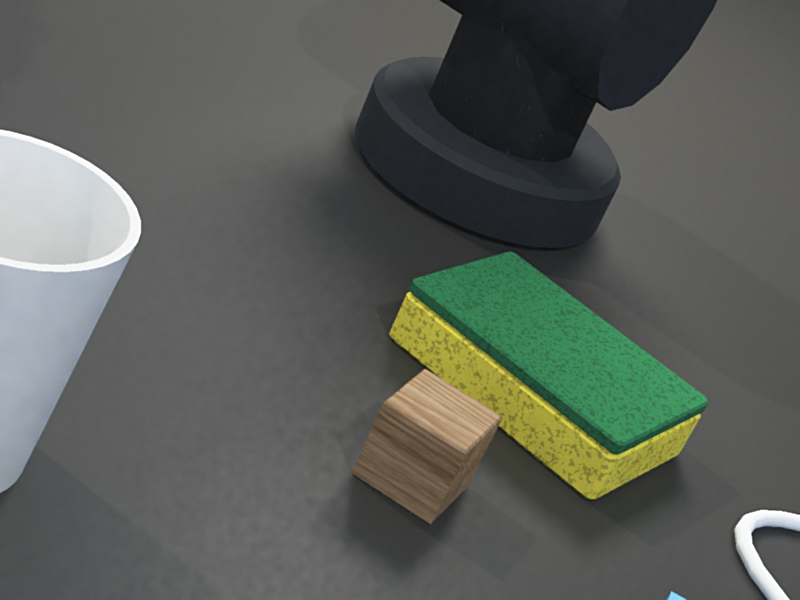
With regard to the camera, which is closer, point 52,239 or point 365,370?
point 52,239

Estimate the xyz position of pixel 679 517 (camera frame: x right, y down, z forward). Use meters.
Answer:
(0.108, 0.084, 0.620)

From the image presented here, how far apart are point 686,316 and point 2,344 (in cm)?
41.1

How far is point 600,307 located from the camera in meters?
0.745

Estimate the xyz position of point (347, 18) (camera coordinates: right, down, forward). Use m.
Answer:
(-0.031, -0.164, 0.935)

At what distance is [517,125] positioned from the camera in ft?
2.481

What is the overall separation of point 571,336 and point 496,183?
11.9cm

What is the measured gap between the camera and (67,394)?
543 mm

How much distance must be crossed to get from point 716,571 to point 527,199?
8.54 inches

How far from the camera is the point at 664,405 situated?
0.627 m

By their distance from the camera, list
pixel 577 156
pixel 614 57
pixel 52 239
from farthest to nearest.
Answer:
1. pixel 577 156
2. pixel 614 57
3. pixel 52 239

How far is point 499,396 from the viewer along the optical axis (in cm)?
62.1

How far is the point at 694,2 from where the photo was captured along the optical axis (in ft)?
2.458

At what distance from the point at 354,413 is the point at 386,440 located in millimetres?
46

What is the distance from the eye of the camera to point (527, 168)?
2.486 feet

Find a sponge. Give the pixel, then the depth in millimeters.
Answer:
[548, 371], 616 millimeters

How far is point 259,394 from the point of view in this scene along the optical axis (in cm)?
58.5

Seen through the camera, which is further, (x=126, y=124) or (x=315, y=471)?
(x=126, y=124)
